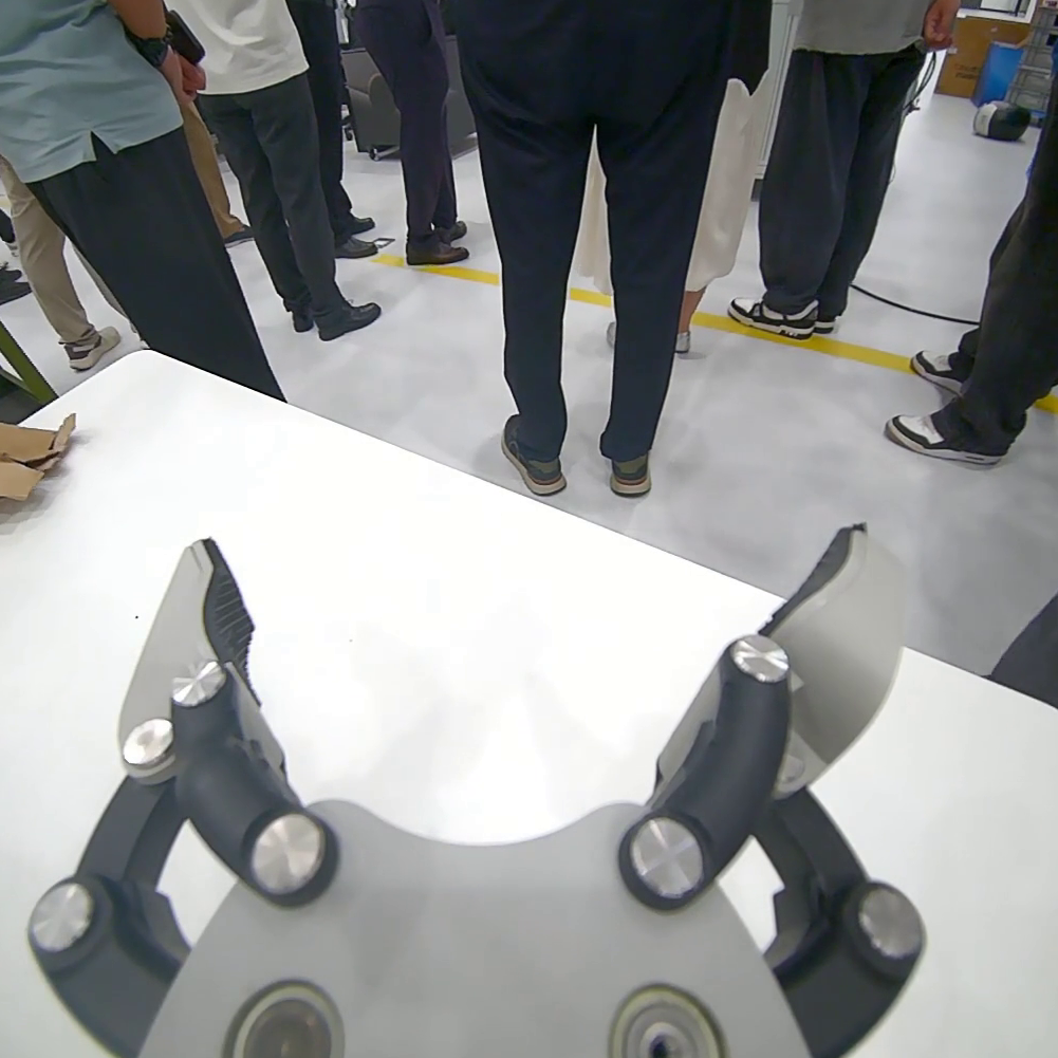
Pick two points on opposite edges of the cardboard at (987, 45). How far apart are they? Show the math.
True size ≈ 56.1 cm
Opposite edges: (971, 96), (996, 17)
Size in pixels = √((996 - 971)² + (96 - 17)²) = 83 px
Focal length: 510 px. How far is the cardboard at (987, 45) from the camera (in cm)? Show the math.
Depth = focal length × true size / size in pixels = 510 × 56.1 / 83 = 344.7 cm
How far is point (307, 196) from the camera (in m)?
1.427
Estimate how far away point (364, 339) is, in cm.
177.6
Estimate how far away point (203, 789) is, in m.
0.064
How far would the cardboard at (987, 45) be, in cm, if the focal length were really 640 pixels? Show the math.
Depth = focal length × true size / size in pixels = 640 × 56.1 / 83 = 432.6 cm
